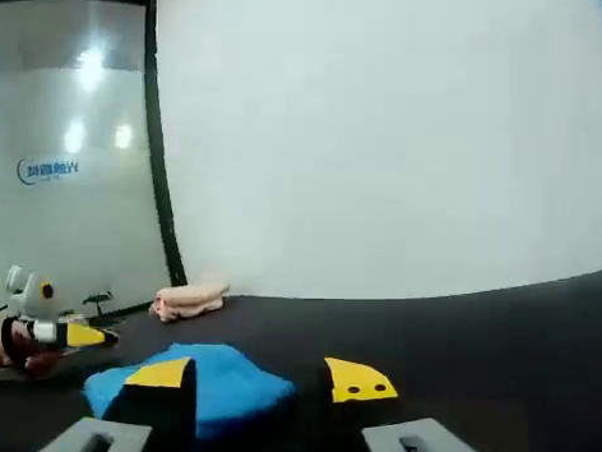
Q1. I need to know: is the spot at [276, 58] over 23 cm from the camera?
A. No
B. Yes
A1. B

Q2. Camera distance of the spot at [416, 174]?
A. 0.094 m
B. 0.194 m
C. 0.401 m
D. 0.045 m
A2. C

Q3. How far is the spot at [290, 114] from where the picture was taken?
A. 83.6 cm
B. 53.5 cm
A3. B

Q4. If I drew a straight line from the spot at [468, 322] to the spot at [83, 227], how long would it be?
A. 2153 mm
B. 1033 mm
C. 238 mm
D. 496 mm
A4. B

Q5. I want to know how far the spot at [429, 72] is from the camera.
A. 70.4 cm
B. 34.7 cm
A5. B

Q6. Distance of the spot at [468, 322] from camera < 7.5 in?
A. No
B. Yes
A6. A

